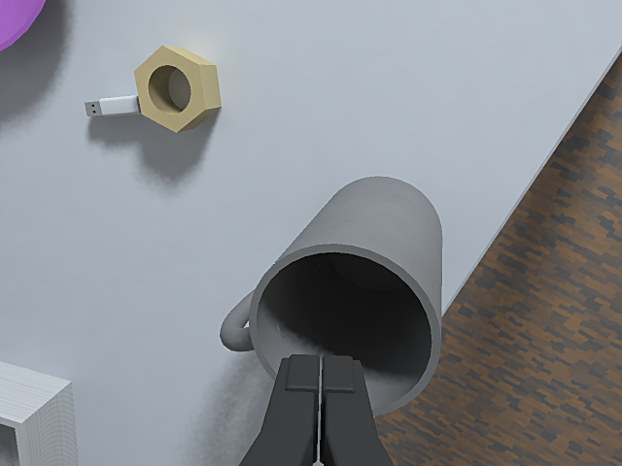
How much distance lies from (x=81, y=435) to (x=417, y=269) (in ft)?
1.14

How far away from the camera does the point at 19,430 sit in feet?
1.08

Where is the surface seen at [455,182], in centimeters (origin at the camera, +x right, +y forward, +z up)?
(7.5, 25.1, 2.7)

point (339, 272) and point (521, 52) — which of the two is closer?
point (521, 52)

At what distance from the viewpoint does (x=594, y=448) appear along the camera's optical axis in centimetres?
114.4

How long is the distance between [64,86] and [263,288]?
0.687 feet

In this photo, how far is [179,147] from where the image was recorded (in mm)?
285

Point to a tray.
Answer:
(36, 418)

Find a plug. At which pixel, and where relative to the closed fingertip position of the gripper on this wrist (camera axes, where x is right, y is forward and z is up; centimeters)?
[114,107], offset (-11.5, 13.6, 11.7)

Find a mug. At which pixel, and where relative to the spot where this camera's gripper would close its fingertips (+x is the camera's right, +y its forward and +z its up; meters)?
[355, 292], offset (0.022, 0.132, 0.012)

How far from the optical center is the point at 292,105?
0.26 m

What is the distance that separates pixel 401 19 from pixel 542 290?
0.97 metres

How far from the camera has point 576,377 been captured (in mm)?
1100

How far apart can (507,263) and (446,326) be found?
20.8 centimetres

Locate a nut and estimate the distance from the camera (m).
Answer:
(158, 90), 0.266 m

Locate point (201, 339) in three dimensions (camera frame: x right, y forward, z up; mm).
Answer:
(-74, 326, -72)

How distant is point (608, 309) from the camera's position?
1.03 metres

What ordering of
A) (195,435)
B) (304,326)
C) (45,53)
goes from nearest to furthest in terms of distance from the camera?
1. (304,326)
2. (45,53)
3. (195,435)

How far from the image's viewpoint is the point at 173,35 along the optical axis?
0.27 metres

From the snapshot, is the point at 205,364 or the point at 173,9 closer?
the point at 173,9

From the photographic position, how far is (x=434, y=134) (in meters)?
0.25
